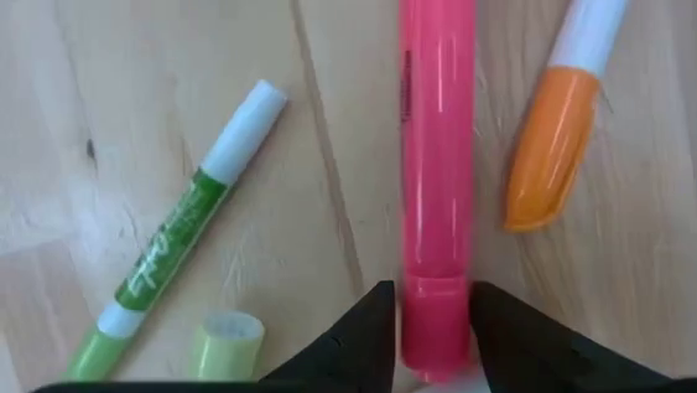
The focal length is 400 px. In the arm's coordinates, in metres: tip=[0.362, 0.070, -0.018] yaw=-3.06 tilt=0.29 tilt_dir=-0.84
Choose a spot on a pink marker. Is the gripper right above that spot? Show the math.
Pink marker: at (436, 186)
Going straight down, the gripper lands at: (436, 293)
Gap right in the image ≈ 0.001 m
Gap up in the image ≈ 0.029 m
Image right, in the arm's axes = (cos(yaw), sin(yaw)) = (cos(-3.06), sin(-3.06)) = (-0.997, -0.082)
Image up, in the arm's axes = (-sin(yaw), cos(yaw)) = (0.082, -0.997)
Move = gap right × image right + gap up × image up = 0.001 × (-0.997, -0.082) + 0.029 × (0.082, -0.997) = (0.001, -0.029) m
Goal = tip + move = (0.362, 0.070) + (0.001, -0.029) = (0.363, 0.041) m
Length of the move = √(0.001² + (-0.029)²) = 0.029 m
Lined up (within 0.02 m)? 0.029 ≥ 0.02, so no
